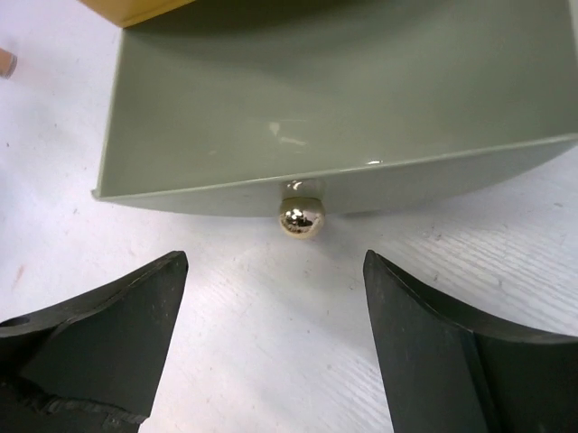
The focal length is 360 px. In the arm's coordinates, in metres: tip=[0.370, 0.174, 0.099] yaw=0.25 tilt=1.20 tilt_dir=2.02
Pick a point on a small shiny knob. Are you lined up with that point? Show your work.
Small shiny knob: pixel (302, 216)
Going straight down, the gripper lands at: (333, 279)
Gap right in the image ≈ 0.006 m, after correcting for the viewing angle (in raw pixels, the point is left of the landing spot)
Gap up in the image ≈ 0.023 m
Image right, in the arm's axes = (cos(yaw), sin(yaw)) = (cos(0.25), sin(0.25)) = (0.969, 0.247)
Image up, in the arm's axes = (-sin(yaw), cos(yaw)) = (-0.247, 0.969)
Move = gap right × image right + gap up × image up = 0.006 × (0.969, 0.247) + 0.023 × (-0.247, 0.969) = (0.000, 0.024) m
New position = tip + move = (0.370, 0.174) + (0.000, 0.024) = (0.370, 0.198) m
Length of the move = √(0.000² + 0.024²) = 0.024 m
Lined up (within 0.02 m)? 0.024 ≥ 0.02, so no
